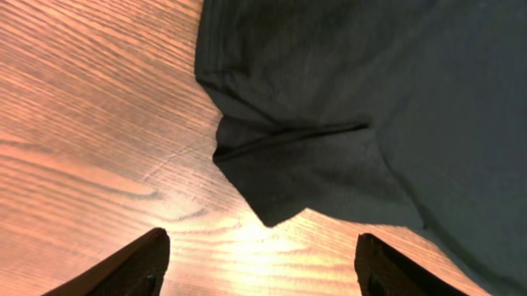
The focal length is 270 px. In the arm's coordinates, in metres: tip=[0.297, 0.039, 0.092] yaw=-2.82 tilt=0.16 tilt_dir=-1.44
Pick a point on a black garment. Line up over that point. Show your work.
Black garment: at (366, 90)
Spot straight below the gripper: (258, 155)
Gap right in the picture ≈ 0.073 m
Gap up in the picture ≈ 0.046 m
Picture right, in the arm's axes = (cos(yaw), sin(yaw)) = (cos(-2.82), sin(-2.82)) = (-0.949, -0.316)
Picture up, in the arm's axes = (-sin(yaw), cos(yaw)) = (0.316, -0.949)
Move = gap right * picture right + gap up * picture up = 0.073 * (-0.949, -0.316) + 0.046 * (0.316, -0.949) = (-0.055, -0.067) m
Goal = tip + move = (0.297, 0.039) + (-0.055, -0.067) = (0.242, -0.028) m
Length of the move = sqrt((-0.055)^2 + (-0.067)^2) = 0.087 m
Lined up to begin with (within 0.02 m)? 0.087 >= 0.02, so no
